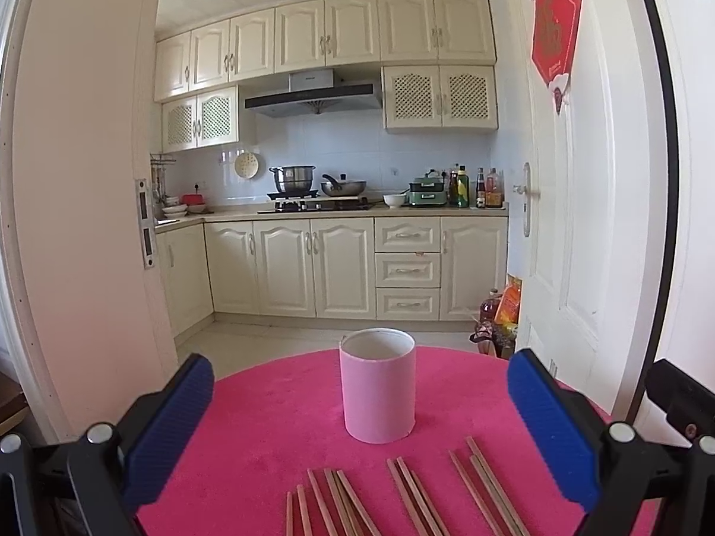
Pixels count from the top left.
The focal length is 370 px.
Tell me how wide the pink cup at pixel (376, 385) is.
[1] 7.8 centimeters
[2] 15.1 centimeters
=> 1
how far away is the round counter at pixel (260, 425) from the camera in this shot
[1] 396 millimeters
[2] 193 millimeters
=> 1
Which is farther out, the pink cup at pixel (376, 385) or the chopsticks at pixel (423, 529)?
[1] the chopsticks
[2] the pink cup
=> 2
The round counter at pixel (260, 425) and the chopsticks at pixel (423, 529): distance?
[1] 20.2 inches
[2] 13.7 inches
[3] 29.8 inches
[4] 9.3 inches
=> 4
